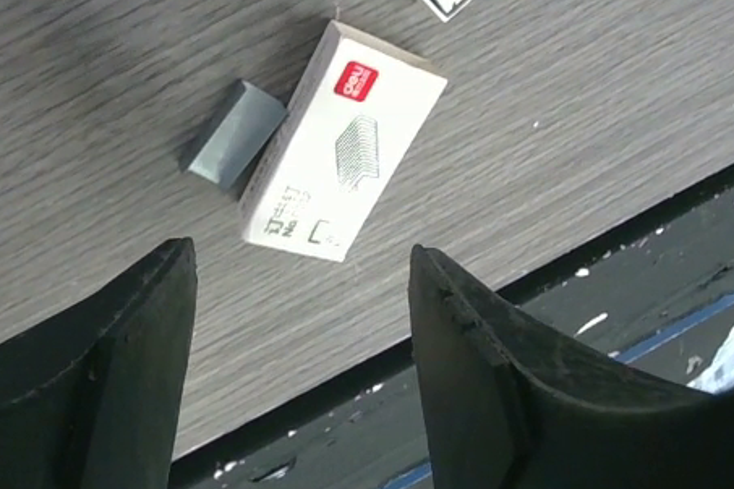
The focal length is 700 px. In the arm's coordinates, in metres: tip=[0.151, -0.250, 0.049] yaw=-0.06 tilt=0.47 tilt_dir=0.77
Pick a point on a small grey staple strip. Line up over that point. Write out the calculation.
Small grey staple strip: pixel (234, 133)
Where the gripper would land: (269, 203)
Gap right in the picture ≈ -0.005 m
Gap up in the picture ≈ 0.014 m
Picture right, in the arm's axes = (cos(yaw), sin(yaw)) = (cos(-0.06), sin(-0.06)) = (0.998, -0.060)
Picture up, in the arm's axes = (-sin(yaw), cos(yaw)) = (0.060, 0.998)
Move = gap right · picture right + gap up · picture up = -0.005 · (0.998, -0.060) + 0.014 · (0.060, 0.998) = (-0.004, 0.014) m
Target = tip + move = (0.151, -0.250) + (-0.004, 0.014) = (0.147, -0.236) m
Distance to move = √((-0.004)² + 0.014²) = 0.015 m
Lined up before moving (within 0.02 m)? 0.015 < 0.02, so yes
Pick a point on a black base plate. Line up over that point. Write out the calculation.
Black base plate: pixel (679, 266)
Where the gripper would land: (269, 203)
Gap right in the picture ≈ 0.161 m
Gap up in the picture ≈ -0.071 m
Picture right, in the arm's axes = (cos(yaw), sin(yaw)) = (cos(-0.06), sin(-0.06)) = (0.998, -0.060)
Picture up, in the arm's axes = (-sin(yaw), cos(yaw)) = (0.060, 0.998)
Move = gap right · picture right + gap up · picture up = 0.161 · (0.998, -0.060) + (-0.071) · (0.060, 0.998) = (0.156, -0.081) m
Target = tip + move = (0.151, -0.250) + (0.156, -0.081) = (0.307, -0.331) m
Distance to move = √(0.156² + (-0.081)²) = 0.176 m
Lined up before moving (within 0.02 m)? 0.176 ≥ 0.02, so no
